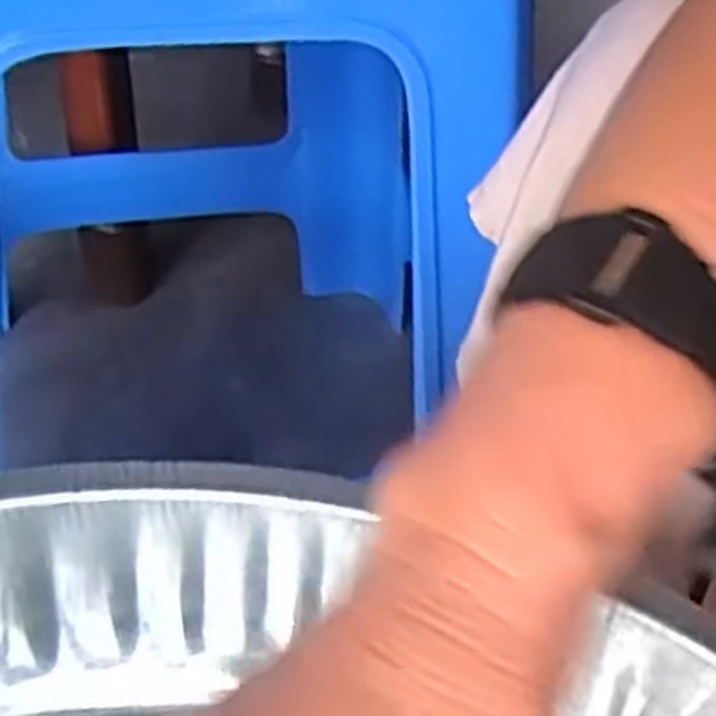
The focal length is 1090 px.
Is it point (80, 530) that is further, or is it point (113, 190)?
point (113, 190)

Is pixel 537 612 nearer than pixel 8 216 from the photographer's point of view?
Yes

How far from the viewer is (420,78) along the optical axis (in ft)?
1.488

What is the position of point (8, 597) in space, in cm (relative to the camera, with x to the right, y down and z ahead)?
(-10.0, 6.7, 33.8)

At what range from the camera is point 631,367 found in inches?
8.63

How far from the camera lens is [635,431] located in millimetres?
217

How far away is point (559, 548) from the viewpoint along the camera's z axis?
0.689 ft

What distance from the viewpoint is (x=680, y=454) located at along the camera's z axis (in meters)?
0.219

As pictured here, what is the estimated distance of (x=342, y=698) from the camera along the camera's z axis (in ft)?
0.665

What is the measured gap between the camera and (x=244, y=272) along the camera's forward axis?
0.955m

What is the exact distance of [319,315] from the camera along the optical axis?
93.3 cm

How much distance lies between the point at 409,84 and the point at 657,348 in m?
0.264

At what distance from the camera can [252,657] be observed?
1.115ft

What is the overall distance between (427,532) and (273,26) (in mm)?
277

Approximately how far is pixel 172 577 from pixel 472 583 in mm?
155

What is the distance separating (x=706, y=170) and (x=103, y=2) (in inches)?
12.35

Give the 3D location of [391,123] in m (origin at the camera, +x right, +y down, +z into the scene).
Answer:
(0.024, -0.172, 0.785)

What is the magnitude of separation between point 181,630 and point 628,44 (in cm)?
23.2

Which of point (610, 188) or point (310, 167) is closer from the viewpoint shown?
point (610, 188)

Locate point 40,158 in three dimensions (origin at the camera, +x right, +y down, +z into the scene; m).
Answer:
(-0.229, -0.146, 0.797)

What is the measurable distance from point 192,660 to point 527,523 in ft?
0.537

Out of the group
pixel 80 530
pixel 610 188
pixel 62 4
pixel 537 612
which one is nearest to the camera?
pixel 537 612

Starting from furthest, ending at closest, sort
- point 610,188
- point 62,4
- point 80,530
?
point 62,4 → point 80,530 → point 610,188
